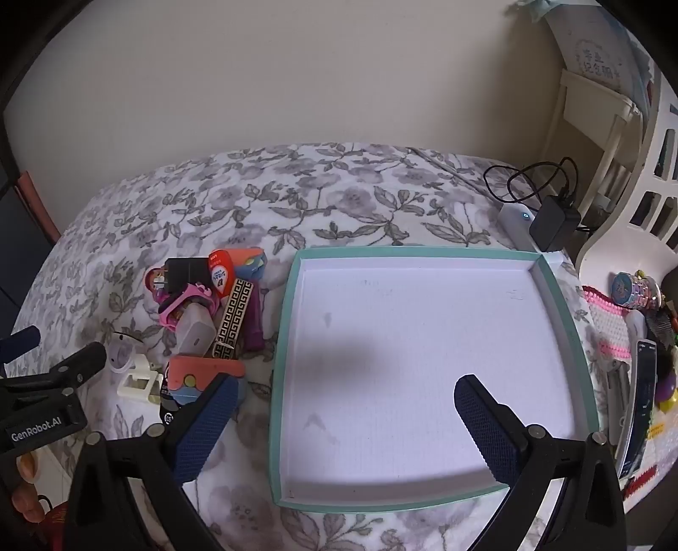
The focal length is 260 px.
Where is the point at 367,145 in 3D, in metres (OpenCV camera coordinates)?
(0.047, -0.301, 0.449)

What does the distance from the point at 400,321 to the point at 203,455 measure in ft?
0.655

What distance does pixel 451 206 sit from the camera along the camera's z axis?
33.2 centimetres

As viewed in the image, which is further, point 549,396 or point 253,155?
point 253,155

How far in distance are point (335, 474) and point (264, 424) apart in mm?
71

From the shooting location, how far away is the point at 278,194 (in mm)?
362

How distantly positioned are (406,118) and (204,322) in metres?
0.497

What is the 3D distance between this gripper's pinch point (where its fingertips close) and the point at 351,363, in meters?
0.090

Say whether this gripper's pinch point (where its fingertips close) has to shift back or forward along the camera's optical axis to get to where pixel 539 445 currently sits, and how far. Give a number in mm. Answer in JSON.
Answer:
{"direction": "back", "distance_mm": 79}

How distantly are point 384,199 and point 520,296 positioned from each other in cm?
22.0

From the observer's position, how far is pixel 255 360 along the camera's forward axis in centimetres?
22.5

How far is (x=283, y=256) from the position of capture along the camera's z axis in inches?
11.53

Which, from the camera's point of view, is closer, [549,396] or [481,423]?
[481,423]

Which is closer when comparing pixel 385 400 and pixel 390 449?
pixel 390 449

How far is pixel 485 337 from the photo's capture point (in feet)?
0.729

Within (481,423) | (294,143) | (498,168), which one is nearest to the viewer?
(481,423)

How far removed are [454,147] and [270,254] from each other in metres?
0.438

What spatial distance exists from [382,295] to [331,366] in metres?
0.086

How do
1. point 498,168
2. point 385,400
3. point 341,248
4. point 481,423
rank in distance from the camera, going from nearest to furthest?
point 481,423, point 385,400, point 341,248, point 498,168

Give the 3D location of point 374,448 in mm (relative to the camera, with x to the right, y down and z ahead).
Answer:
(24, 115, 177)

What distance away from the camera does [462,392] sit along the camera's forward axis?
93 millimetres

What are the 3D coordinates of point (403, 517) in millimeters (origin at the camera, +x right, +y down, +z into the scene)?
(46, 167, 144)

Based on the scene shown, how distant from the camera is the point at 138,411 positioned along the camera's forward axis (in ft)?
0.625

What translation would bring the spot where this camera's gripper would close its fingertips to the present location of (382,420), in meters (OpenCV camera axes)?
(0.030, 0.059, 0.060)

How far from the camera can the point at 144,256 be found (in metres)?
0.315

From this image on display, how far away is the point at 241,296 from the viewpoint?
9.04 inches

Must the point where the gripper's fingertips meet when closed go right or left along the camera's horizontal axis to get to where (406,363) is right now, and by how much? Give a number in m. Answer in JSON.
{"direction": "right", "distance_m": 0.052}
